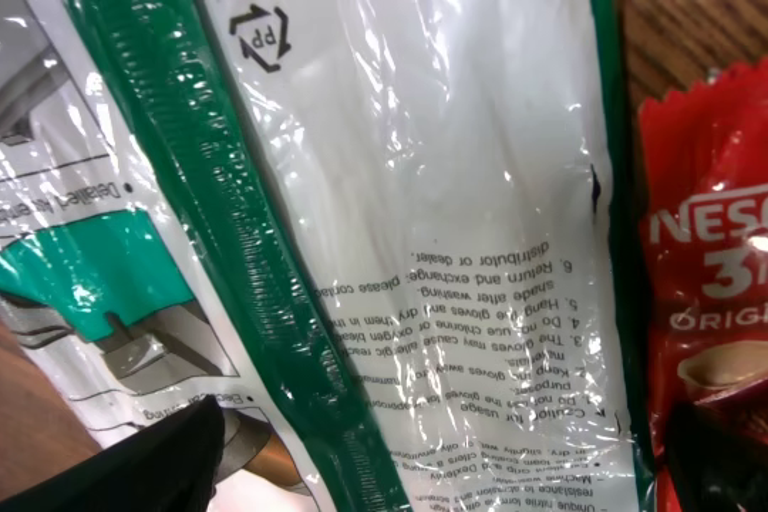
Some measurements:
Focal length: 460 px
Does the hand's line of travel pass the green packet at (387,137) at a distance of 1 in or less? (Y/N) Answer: N
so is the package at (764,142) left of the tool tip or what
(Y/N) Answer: N
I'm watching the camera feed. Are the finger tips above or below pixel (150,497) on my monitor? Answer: above
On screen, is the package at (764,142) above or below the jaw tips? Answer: above
